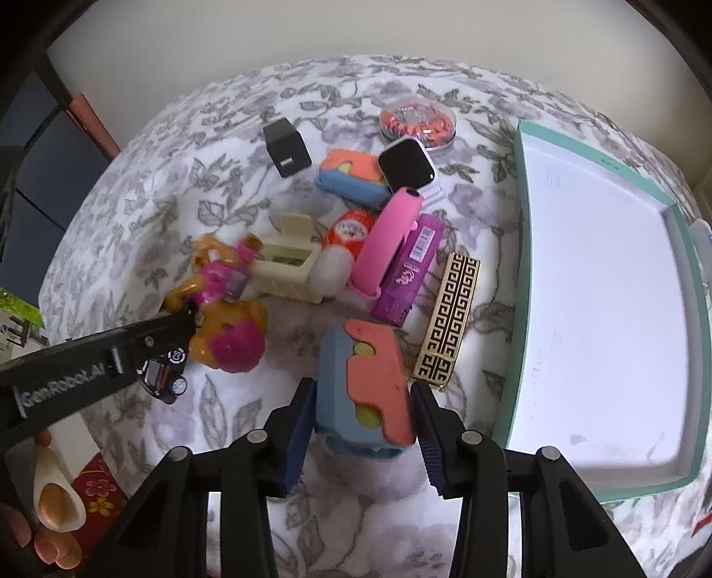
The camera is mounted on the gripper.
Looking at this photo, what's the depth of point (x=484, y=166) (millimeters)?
About 198 millimeters.
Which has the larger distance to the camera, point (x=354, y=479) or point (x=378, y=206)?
Point (x=378, y=206), I'd say.
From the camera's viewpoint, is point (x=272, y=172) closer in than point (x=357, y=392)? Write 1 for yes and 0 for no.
0
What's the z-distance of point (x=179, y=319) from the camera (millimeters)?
Roughly 125 millimeters from the viewpoint.
